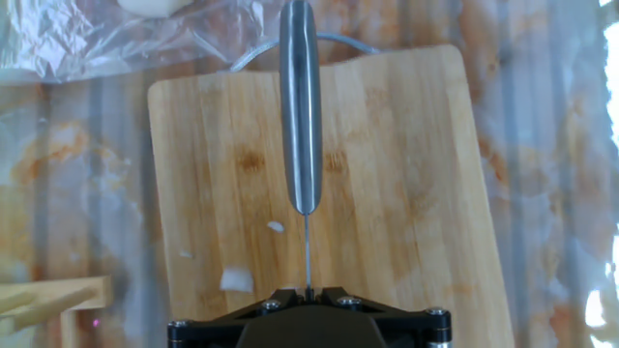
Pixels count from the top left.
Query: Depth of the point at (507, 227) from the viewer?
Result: 33.9 cm.
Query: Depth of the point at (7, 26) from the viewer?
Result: 33.9 cm.
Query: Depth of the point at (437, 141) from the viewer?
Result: 32.5 cm.
